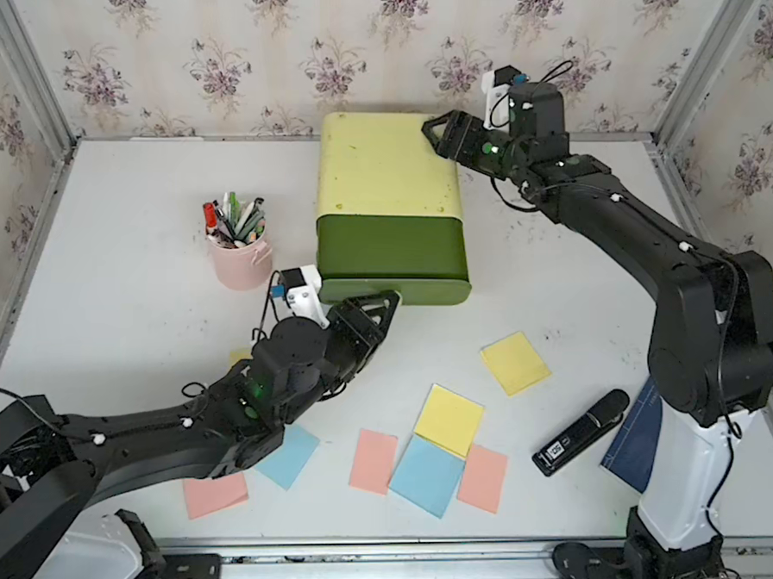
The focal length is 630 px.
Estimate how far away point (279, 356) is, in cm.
61.2
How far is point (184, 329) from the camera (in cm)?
97.1
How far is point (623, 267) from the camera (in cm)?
62.4
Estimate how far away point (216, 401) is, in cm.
62.7
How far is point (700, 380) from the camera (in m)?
0.517
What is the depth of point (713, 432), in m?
0.554
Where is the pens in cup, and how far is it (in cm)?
(229, 221), 98.1 cm
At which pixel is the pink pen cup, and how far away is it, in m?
(246, 266), 0.962 m
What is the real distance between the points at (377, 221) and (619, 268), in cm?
33.6
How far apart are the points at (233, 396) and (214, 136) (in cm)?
70.1
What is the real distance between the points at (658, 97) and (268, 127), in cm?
76.3
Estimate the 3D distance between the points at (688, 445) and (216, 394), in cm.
44.6
